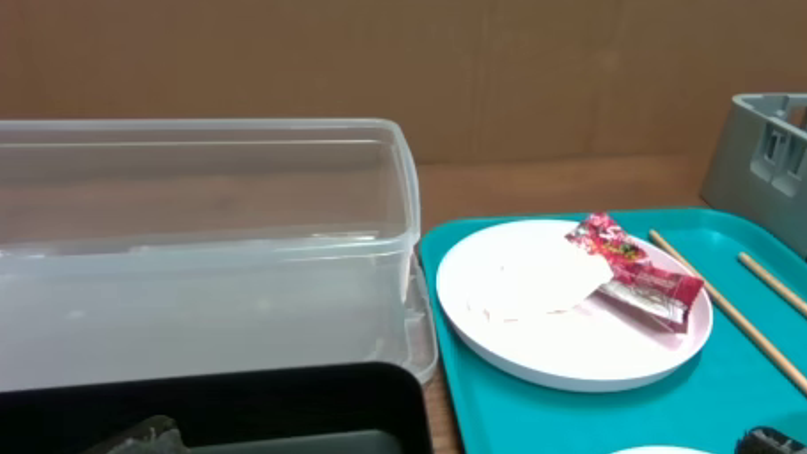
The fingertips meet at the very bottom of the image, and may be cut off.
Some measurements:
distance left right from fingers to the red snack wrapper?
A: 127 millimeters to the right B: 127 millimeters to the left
A
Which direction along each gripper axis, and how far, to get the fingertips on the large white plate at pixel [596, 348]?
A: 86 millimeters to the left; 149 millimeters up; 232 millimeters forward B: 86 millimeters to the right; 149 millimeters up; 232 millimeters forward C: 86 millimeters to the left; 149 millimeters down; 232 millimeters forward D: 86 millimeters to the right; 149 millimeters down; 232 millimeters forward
D
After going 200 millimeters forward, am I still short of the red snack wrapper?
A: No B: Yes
B
